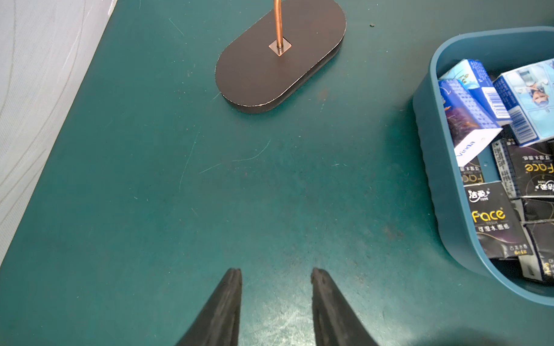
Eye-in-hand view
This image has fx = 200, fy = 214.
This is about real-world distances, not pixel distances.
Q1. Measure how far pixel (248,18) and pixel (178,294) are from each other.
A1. about 39.5 cm

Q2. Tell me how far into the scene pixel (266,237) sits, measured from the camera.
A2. about 24.9 cm

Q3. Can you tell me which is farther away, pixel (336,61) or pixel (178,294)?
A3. pixel (336,61)

